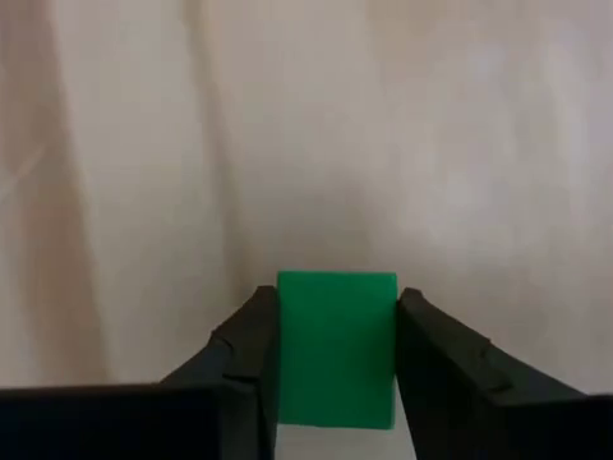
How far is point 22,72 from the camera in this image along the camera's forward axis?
0.416 feet

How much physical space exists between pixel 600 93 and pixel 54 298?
0.17m

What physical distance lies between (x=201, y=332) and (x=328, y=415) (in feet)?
0.16

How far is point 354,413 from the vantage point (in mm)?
89

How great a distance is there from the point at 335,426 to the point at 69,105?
11.8 cm

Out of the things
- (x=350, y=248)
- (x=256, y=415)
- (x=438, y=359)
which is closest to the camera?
(x=256, y=415)

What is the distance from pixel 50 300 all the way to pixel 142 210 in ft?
0.13

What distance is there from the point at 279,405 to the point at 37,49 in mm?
130

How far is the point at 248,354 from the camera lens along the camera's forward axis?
0.222 feet

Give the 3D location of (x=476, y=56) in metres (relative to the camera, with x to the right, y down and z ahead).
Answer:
(0.049, -0.050, 0.119)

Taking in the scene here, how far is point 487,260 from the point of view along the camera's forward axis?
11.8 cm

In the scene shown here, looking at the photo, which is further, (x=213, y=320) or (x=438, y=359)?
(x=213, y=320)

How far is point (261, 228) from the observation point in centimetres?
12.2

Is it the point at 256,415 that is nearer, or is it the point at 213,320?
the point at 256,415

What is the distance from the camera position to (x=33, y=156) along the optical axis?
126mm

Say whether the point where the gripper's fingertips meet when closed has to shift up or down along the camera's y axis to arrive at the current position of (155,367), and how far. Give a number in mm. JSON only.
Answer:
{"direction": "down", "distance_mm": 22}

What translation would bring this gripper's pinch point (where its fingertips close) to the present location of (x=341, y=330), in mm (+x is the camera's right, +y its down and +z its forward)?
(-2, 3, -19)

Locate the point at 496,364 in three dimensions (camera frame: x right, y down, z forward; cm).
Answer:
(3.0, 2.2, 6.6)

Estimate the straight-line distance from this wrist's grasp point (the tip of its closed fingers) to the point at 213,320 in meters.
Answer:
0.04

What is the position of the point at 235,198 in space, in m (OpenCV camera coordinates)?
(-0.021, -0.009, 0.122)

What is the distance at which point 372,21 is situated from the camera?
121mm

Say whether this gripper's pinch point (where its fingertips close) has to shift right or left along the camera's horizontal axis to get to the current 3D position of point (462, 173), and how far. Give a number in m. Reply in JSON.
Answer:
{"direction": "right", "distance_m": 0.035}

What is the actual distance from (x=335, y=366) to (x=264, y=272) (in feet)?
0.13

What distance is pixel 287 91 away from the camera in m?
0.12

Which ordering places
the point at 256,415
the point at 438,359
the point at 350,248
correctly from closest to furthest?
the point at 256,415
the point at 438,359
the point at 350,248

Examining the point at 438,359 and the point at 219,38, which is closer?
the point at 438,359

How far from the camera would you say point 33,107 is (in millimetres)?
126
